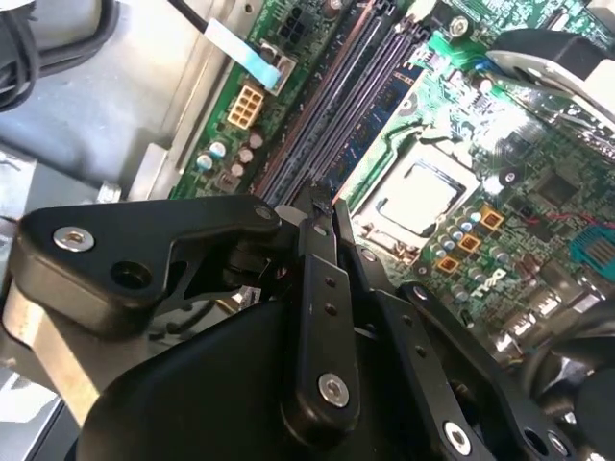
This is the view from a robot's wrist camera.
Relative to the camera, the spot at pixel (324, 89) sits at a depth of 174 millimeters.
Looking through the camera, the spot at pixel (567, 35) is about 119 millimeters away.
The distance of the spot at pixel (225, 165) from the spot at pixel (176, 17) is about 73 millimeters.
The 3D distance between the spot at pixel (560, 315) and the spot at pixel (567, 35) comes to 181 millimeters.
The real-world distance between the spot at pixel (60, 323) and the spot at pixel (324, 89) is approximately 144 millimeters.
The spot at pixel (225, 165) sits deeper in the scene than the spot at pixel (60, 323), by 132 millimeters.
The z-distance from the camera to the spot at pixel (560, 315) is 235 millimeters.
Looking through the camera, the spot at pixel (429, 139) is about 198 millimeters away.
